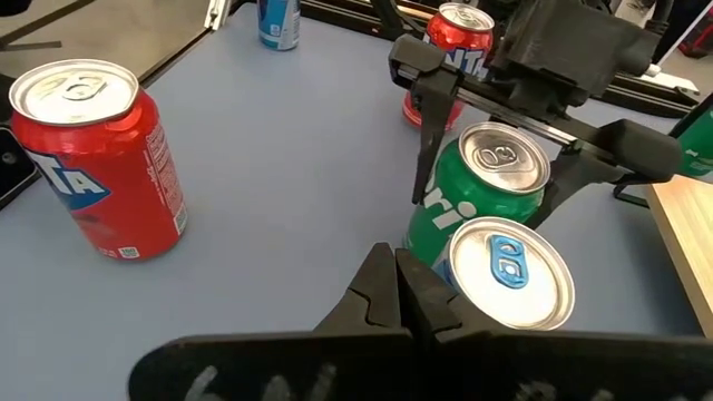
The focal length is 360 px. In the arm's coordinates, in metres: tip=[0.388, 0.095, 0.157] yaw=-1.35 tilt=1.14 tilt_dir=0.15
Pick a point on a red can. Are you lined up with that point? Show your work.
Red can: at (87, 128)
Going straight down, the gripper lands: below the picture
Offset right in the picture ≈ -0.140 m
Offset up in the picture ≈ 0.083 m
Picture right, in the arm's axes = (cos(yaw), sin(yaw)) = (cos(-1.35), sin(-1.35)) = (0.219, -0.976)
Picture up, in the arm's axes = (-sin(yaw), cos(yaw)) = (0.976, 0.219)
Move = offset right · picture right + offset up · picture up = -0.140 · (0.219, -0.976) + 0.083 · (0.976, 0.219) = (0.050, 0.155) m
Goal = tip + move = (0.388, 0.095) + (0.050, 0.155) = (0.438, 0.250) m
Distance to move = √(0.050² + 0.155²) = 0.163 m
Lined up (within 0.02 m)? 0.163 ≥ 0.02, so no
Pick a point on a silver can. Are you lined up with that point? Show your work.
Silver can: at (498, 263)
Going straight down, the gripper lands: below the picture
Offset right in the picture ≈ 0.048 m
Offset up in the picture ≈ 0.021 m
Picture right, in the arm's axes = (cos(yaw), sin(yaw)) = (cos(-1.35), sin(-1.35)) = (0.219, -0.976)
Picture up, in the arm's axes = (-sin(yaw), cos(yaw)) = (0.976, 0.219)
Move = offset right · picture right + offset up · picture up = 0.048 · (0.219, -0.976) + 0.021 · (0.976, 0.219) = (0.031, -0.042) m
Goal = tip + move = (0.388, 0.095) + (0.031, -0.042) = (0.419, 0.053) m
Distance to move = √(0.031² + (-0.042)²) = 0.052 m
Lined up (within 0.02 m)? 0.052 ≥ 0.02, so no
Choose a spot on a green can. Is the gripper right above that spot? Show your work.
Green can: at (491, 170)
Going straight down, the gripper lands: below the picture
Offset right in the picture ≈ 0.068 m
Offset up in the picture ≈ 0.092 m
Picture right, in the arm's axes = (cos(yaw), sin(yaw)) = (cos(-1.35), sin(-1.35)) = (0.219, -0.976)
Picture up, in the arm's axes = (-sin(yaw), cos(yaw)) = (0.976, 0.219)
Move = offset right · picture right + offset up · picture up = 0.068 · (0.219, -0.976) + 0.092 · (0.976, 0.219) = (0.105, -0.046) m
Goal = tip + move = (0.388, 0.095) + (0.105, -0.046) = (0.493, 0.049) m
Distance to move = √(0.105² + (-0.046)²) = 0.115 m
Lined up (within 0.02 m)? 0.115 ≥ 0.02, so no
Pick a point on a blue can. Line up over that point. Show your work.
Blue can: at (271, 21)
Going straight down, the gripper lands: below the picture
Offset right in the picture ≈ -0.112 m
Offset up in the picture ≈ 0.411 m
Picture right, in the arm's axes = (cos(yaw), sin(yaw)) = (cos(-1.35), sin(-1.35)) = (0.219, -0.976)
Picture up, in the arm's axes = (-sin(yaw), cos(yaw)) = (0.976, 0.219)
Move = offset right · picture right + offset up · picture up = -0.112 · (0.219, -0.976) + 0.411 · (0.976, 0.219) = (0.377, 0.199) m
Goal = tip + move = (0.388, 0.095) + (0.377, 0.199) = (0.765, 0.294) m
Distance to move = √(0.377² + 0.199²) = 0.426 m
Already lined up (within 0.02 m)? 0.426 ≥ 0.02, so no
